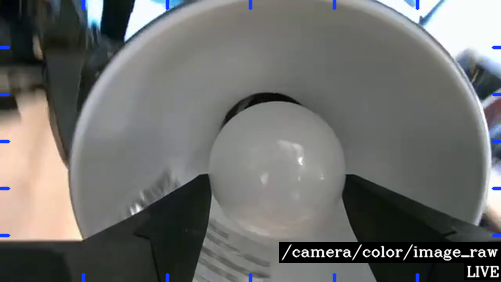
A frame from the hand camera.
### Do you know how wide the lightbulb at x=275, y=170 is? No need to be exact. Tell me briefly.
The real width of the lightbulb at x=275, y=170 is roughly 54 mm.

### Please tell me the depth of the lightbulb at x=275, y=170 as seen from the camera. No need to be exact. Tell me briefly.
In this image, the depth of the lightbulb at x=275, y=170 is roughly 94 mm.

